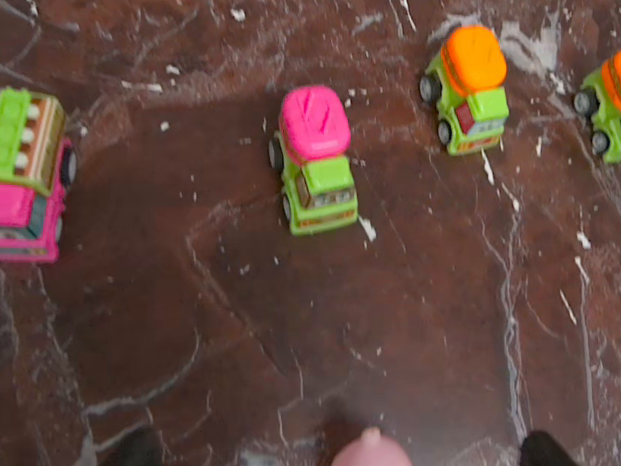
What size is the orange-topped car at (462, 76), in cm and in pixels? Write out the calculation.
True size ≈ 5.2 cm
Endpoints: (448, 39), (489, 146)
Apparent size = sqrt((489 - 448)^2 + (146 - 39)^2) = 115 px
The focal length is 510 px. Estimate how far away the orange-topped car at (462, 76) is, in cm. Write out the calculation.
Depth = focal length * true size / apparent size = 510 * 5.2 / 115 = 23.1 cm
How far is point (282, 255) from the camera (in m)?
0.213
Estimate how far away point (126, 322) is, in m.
0.188
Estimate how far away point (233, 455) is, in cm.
18.4
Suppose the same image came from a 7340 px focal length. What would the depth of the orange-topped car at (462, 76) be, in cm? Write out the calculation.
Depth = focal length * true size / apparent size = 7340 * 5.2 / 115 = 331.9 cm
